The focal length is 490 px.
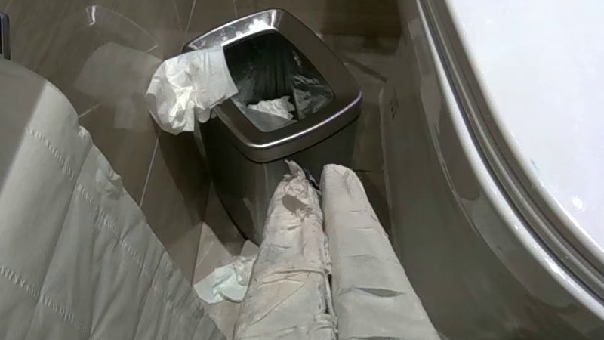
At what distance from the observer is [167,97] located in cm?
57.6

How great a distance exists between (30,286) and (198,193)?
0.627m

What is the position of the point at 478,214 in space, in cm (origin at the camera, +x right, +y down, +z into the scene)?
(14.3, 3.7, 41.0)

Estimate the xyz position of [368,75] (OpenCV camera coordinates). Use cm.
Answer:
(13.6, -19.8, 107.3)

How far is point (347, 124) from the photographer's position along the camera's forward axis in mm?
615

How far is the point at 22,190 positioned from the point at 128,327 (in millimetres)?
125

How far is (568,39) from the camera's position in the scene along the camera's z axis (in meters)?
0.432

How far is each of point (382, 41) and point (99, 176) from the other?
97.8 centimetres

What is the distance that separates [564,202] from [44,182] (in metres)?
0.323

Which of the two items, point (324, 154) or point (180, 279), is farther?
point (324, 154)

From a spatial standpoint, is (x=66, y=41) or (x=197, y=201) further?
(x=197, y=201)

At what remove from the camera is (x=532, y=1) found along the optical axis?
0.459 metres

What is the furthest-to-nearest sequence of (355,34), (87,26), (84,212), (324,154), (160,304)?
(355,34), (324,154), (87,26), (160,304), (84,212)

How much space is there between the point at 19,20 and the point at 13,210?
193 mm

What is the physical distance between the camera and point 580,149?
371 millimetres

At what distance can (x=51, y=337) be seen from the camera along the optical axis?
190mm

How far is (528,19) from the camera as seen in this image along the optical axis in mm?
446

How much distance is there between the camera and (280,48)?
709mm

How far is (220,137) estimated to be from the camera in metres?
0.616

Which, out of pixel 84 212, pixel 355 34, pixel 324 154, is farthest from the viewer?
pixel 355 34

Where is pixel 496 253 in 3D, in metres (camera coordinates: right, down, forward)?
(0.156, 0.068, 0.403)

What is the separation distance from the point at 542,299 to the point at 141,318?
0.289 meters

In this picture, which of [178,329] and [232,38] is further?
[232,38]
